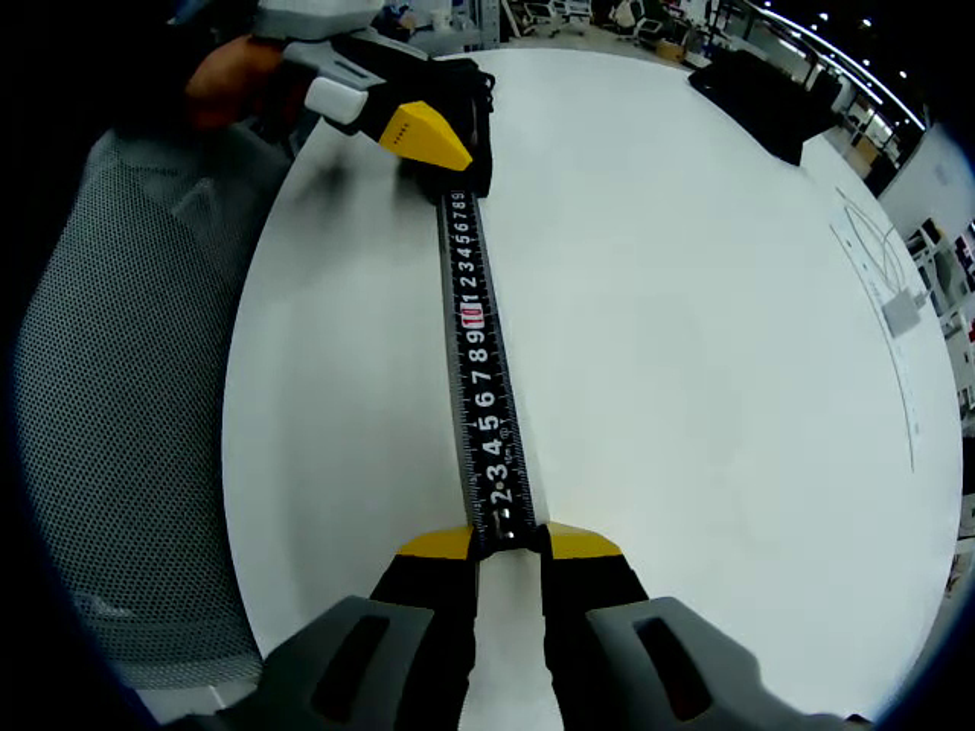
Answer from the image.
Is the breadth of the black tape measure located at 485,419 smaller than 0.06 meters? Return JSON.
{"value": true}

